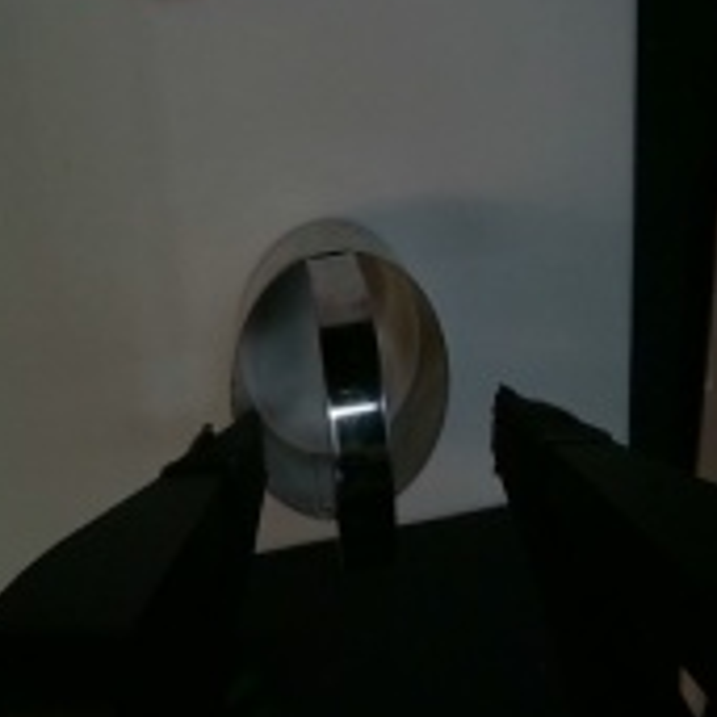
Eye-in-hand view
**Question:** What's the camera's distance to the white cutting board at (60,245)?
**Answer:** 0.19 meters.

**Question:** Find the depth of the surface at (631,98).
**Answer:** 0.20 meters.

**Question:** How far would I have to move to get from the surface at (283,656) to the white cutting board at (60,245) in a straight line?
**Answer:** 0.13 meters.

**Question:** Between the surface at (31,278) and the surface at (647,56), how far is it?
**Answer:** 0.19 meters.

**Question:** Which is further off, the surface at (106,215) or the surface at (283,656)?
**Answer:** The surface at (283,656).

